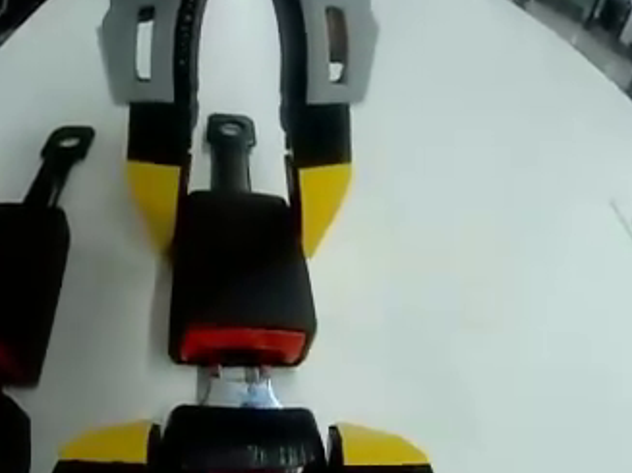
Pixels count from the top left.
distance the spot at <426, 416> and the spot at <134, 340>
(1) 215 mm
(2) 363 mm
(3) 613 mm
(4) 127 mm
4
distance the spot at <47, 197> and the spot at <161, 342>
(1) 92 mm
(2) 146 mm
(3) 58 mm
1
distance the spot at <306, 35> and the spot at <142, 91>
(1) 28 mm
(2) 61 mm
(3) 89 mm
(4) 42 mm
2
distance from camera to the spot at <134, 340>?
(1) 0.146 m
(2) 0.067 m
1
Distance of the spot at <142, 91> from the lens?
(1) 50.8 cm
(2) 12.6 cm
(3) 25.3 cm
2
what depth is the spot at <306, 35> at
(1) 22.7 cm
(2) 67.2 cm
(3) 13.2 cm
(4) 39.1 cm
3
